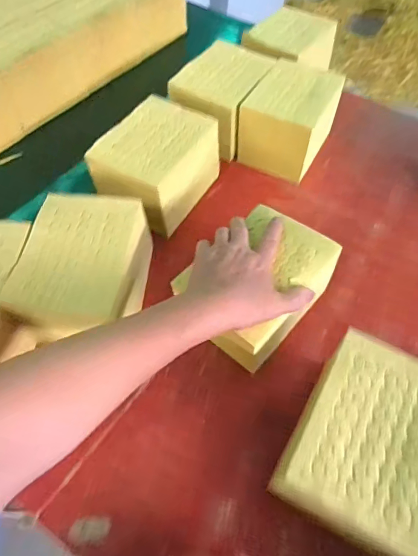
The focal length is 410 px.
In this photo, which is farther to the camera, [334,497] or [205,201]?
[205,201]

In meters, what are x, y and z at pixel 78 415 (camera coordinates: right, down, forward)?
(-0.095, 0.101, 0.297)

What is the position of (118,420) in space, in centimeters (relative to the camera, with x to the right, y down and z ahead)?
(-10.2, 16.0, 45.8)

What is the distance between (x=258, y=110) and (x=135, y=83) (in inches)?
12.02

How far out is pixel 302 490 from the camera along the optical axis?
327mm

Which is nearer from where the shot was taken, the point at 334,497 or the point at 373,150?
the point at 334,497

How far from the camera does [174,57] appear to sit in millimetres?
846

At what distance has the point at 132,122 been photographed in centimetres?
58.2

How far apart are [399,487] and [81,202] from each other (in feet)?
1.442

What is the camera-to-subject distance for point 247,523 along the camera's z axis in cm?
40.5

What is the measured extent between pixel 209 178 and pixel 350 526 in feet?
1.628

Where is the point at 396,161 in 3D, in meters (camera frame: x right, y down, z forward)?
(0.336, -0.209, 0.729)

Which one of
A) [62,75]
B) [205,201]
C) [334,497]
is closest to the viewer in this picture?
[334,497]

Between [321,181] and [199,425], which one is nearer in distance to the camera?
[199,425]

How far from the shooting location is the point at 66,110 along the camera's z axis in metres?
0.745

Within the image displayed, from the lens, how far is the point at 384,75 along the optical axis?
92.90 inches

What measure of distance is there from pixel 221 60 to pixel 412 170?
382 millimetres

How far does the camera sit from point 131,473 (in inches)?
16.90

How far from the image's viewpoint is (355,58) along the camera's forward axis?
2397 millimetres

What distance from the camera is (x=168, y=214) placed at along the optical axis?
0.590 metres

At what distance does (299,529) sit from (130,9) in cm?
86.7

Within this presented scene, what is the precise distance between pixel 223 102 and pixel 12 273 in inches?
15.92

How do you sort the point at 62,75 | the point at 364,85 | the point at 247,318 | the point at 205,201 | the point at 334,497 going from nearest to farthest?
the point at 334,497 < the point at 247,318 < the point at 205,201 < the point at 62,75 < the point at 364,85
